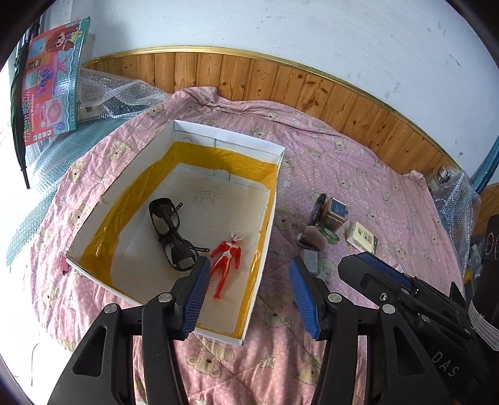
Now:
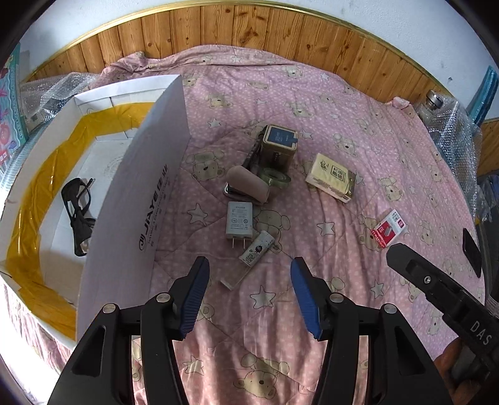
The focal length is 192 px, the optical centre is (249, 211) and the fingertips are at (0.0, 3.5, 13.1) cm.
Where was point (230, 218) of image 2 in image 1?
[305, 260]
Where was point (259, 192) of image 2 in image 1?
[322, 245]
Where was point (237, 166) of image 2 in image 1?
[313, 226]
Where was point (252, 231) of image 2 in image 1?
[316, 270]
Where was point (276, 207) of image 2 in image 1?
[329, 257]
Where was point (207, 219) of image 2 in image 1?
[286, 259]
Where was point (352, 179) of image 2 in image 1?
[375, 242]
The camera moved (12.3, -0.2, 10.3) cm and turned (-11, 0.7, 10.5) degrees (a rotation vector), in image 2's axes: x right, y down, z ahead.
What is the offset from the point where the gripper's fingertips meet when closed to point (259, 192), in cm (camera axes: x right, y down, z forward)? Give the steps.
In image 1: (322, 245)
Lens distortion: too large to triangulate
Estimated depth ≈ 23.7 cm
Right of the camera = (x − centre x) × depth ÷ focal length = (259 − 249) × 23.7 ÷ 192 = 1.2 cm
Down from the camera = (y − centre y) × depth ÷ focal length = (192 − 211) × 23.7 ÷ 192 = -2.3 cm
From the fingertips = (right, down, depth) − fingertips = (1.2, -2.3, 23.7) − (0.0, 3.5, 13.1) = (1.2, -5.8, 10.6) cm
Between the fingers? no
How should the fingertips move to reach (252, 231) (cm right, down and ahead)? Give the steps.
In image 1: (316, 270)
Lens distortion: too large to triangulate
Estimated depth ≈ 21.8 cm
Right of the camera = (x − centre x) × depth ÷ focal length = (252 − 249) × 21.8 ÷ 192 = 0.3 cm
Down from the camera = (y − centre y) × depth ÷ focal length = (231 − 211) × 21.8 ÷ 192 = 2.3 cm
From the fingertips = (right, down, depth) − fingertips = (0.3, 2.3, 21.8) − (0.0, 3.5, 13.1) = (0.3, -1.2, 8.7) cm
Between the fingers? no
